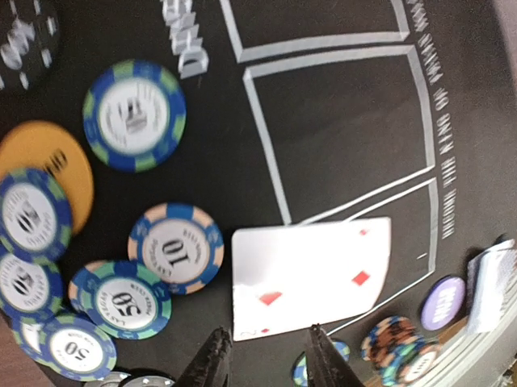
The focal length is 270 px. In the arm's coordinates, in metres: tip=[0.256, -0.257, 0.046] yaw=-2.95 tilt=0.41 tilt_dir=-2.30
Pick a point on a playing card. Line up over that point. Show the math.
Playing card: at (302, 276)
Where the gripper would land: (248, 302)
Error right in the picture ≈ 0.027 m
Error up in the picture ≈ 0.010 m
Picture right, in the arm's axes = (cos(yaw), sin(yaw)) = (cos(-2.95), sin(-2.95)) = (-0.982, -0.190)
Picture up, in the arm's axes = (-sin(yaw), cos(yaw)) = (0.190, -0.982)
Move = error right × picture right + error up × picture up = 0.027 × (-0.982, -0.190) + 0.010 × (0.190, -0.982) = (-0.025, -0.015) m
New position = tip + move = (0.256, -0.257) + (-0.025, -0.015) = (0.231, -0.272) m
Distance to move = √((-0.025)² + (-0.015)²) = 0.029 m
Lined up before moving (within 0.02 m)? 0.029 ≥ 0.02, so no
